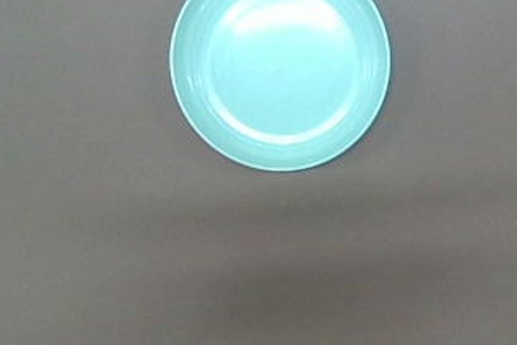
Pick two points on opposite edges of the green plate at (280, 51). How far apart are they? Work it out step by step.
Physical size ≈ 19.6 cm
Edge pixels: (171, 60), (389, 60)
Size in the image = 389 - 171 = 218 px
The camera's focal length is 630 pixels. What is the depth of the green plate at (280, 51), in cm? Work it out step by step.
Distance from the camera = focal length * physical size / size in the image = 630 * 19.6 / 218 = 56.6 cm
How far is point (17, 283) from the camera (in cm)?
62.0
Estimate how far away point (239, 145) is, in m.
0.586
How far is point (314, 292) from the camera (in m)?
0.623
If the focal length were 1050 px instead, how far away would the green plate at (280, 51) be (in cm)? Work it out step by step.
Distance from the camera = focal length * physical size / size in the image = 1050 * 19.6 / 218 = 94.4 cm
